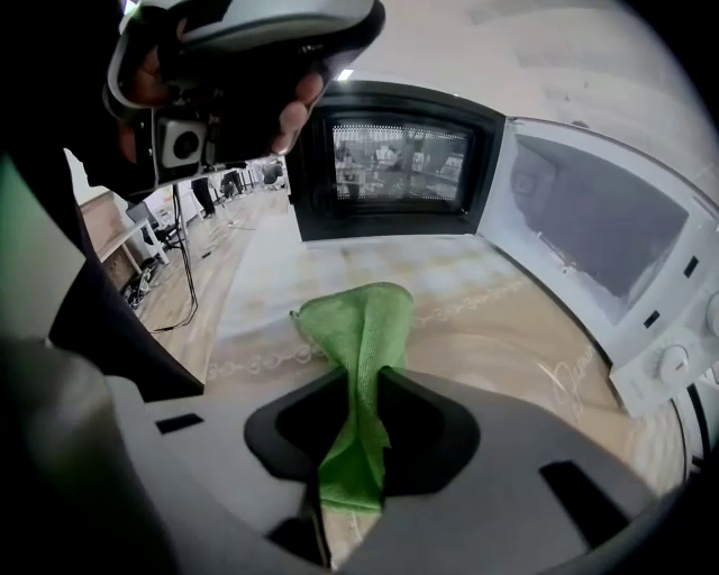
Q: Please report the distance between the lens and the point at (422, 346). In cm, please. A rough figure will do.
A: Approximately 16 cm.
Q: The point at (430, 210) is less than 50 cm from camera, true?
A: yes
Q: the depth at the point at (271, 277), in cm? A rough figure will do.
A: Approximately 24 cm.
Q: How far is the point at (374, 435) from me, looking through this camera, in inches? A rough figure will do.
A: Estimated at 4 in.
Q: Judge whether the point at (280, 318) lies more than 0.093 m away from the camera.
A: yes
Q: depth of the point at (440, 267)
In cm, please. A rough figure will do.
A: Looks like 25 cm.
